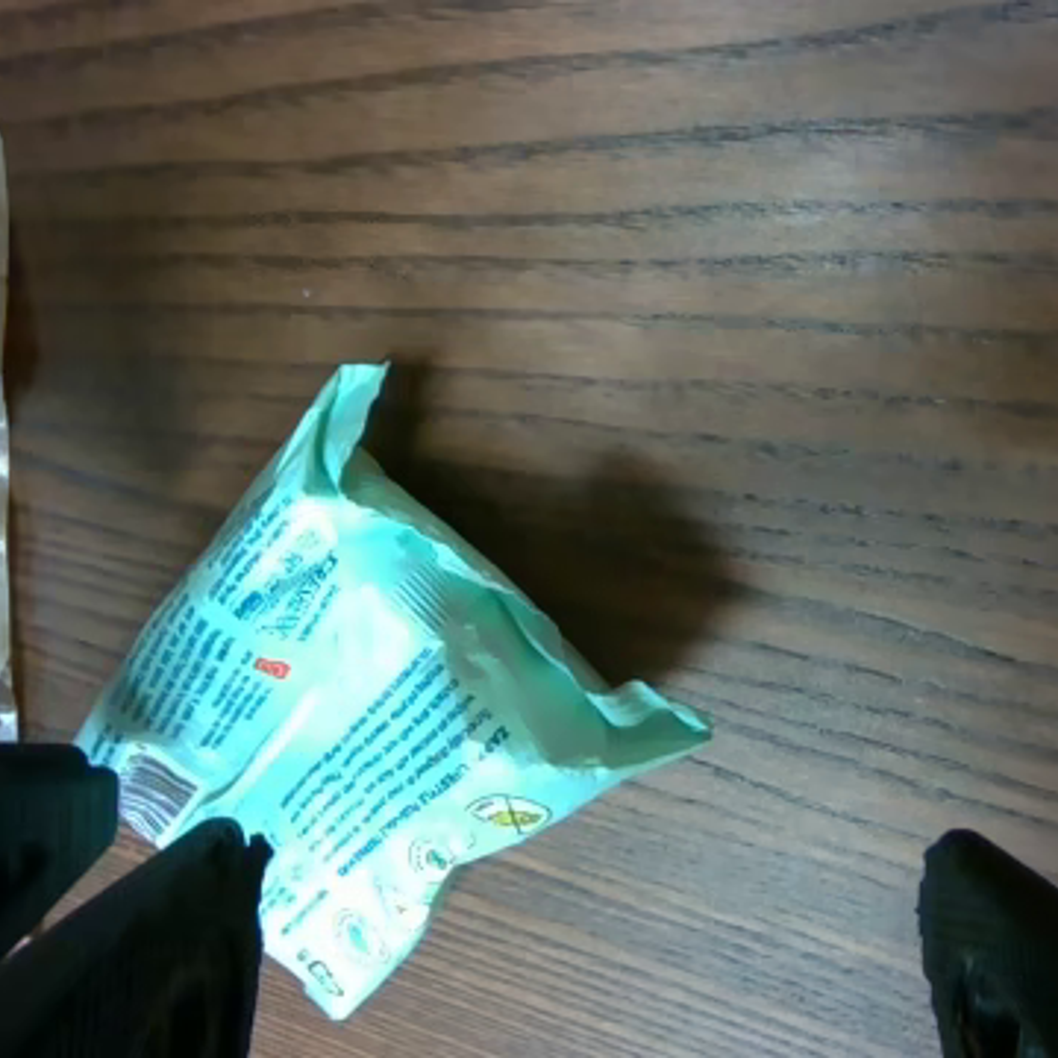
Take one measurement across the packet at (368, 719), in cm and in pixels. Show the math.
Real size ≈ 6.3 cm
Edges: (209, 544), (490, 853)
Size in the image = √((490 − 209)² + (853 − 544)²) = 418 px
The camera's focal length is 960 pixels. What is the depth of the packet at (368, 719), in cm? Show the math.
Distance = focal length × real size ÷ size in the image = 960 × 6.3 ÷ 418 = 14.5 cm
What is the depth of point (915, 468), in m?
0.13
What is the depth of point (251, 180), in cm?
14.6
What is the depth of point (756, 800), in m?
0.16
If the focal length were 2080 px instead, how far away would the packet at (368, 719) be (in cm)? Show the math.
Distance = focal length × real size ÷ size in the image = 2080 × 6.3 ÷ 418 = 31.3 cm
